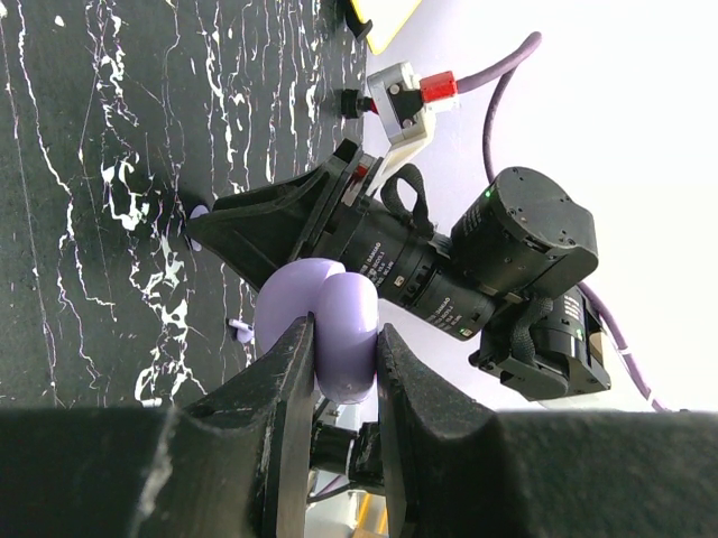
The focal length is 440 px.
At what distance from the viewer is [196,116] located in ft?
1.019

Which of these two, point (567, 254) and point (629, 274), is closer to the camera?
point (567, 254)

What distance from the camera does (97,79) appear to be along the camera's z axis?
0.747 feet

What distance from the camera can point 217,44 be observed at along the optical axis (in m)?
0.324

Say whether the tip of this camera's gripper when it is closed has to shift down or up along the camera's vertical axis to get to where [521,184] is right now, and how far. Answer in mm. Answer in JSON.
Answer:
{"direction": "up", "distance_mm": 67}

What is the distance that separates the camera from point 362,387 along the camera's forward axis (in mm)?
134

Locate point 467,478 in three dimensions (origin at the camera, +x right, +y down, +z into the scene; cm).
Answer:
(1.2, 2.1, 4.5)

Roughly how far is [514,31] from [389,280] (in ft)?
1.943

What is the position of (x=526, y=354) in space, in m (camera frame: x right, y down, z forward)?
(0.110, 0.052, 0.274)

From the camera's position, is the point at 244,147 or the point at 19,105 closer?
the point at 19,105

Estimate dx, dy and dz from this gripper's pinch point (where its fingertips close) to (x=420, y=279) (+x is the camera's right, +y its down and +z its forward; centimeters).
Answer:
(4.6, -1.4, 12.9)

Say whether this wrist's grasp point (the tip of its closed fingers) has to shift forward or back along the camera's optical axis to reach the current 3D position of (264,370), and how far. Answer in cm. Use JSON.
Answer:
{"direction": "back", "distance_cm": 5.2}

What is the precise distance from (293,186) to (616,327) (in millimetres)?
262

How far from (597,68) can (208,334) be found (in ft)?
2.213

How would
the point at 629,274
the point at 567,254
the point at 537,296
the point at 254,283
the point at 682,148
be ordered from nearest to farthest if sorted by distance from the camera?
the point at 567,254, the point at 537,296, the point at 254,283, the point at 682,148, the point at 629,274

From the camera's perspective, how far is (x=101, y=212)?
0.240 m

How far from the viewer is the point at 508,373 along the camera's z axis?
0.942 ft

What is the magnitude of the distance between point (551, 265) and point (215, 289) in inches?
9.85

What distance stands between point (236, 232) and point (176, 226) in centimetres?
4.7

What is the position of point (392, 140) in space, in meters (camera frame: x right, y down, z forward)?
(0.024, -0.075, 0.252)

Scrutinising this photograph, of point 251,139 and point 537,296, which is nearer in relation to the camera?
point 537,296

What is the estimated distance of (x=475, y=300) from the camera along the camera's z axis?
0.280 metres

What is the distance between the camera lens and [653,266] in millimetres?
693

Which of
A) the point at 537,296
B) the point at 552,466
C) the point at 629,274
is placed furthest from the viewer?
the point at 629,274

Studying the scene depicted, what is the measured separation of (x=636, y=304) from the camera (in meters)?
0.714

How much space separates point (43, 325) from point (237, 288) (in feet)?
0.607

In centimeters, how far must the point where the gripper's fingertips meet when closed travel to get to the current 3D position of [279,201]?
14.1
